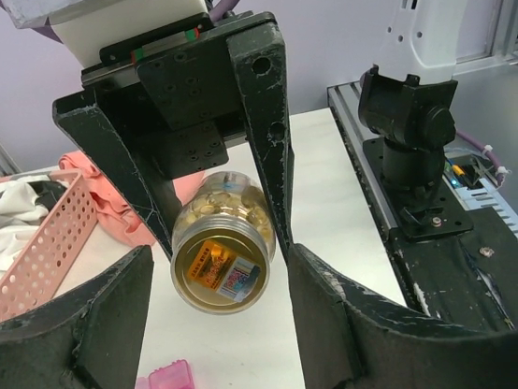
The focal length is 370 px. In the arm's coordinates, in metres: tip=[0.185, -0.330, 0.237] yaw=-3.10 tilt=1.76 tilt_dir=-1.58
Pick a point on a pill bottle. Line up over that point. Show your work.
Pill bottle: at (223, 232)
Spot straight below the gripper: (218, 251)
Offset right in the picture ≈ 0.005 m
Offset up in the picture ≈ -0.001 m
Picture right, in the arm's axes = (cos(yaw), sin(yaw)) = (cos(-3.10), sin(-3.10)) = (-0.999, -0.042)
Picture up, in the arm's axes = (-sin(yaw), cos(yaw)) = (0.042, -0.999)
Move = offset right × picture right + offset up × picture up = 0.005 × (-0.999, -0.042) + (-0.001) × (0.042, -0.999) = (-0.005, 0.001) m
Target = tip + move = (0.185, -0.330) + (-0.005, 0.001) = (0.180, -0.329) m
Length of the move = √((-0.005)² + 0.001²) = 0.005 m
Lined up before moving (within 0.02 m)? 0.005 < 0.02, so yes
